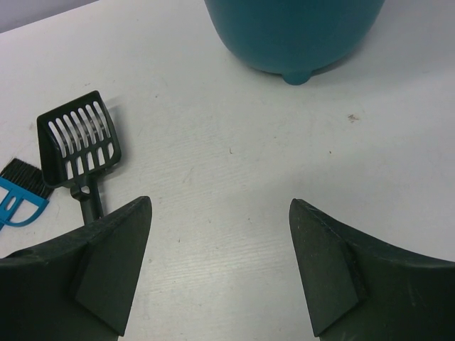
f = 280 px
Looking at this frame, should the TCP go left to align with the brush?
Yes.
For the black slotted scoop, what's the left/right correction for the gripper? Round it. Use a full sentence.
In the left-right direction, the black slotted scoop is displaced from the claw by 8 inches to the left.
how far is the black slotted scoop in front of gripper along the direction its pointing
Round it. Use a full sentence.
In the gripper's forward direction, the gap from the tips to the black slotted scoop measures 8 inches.
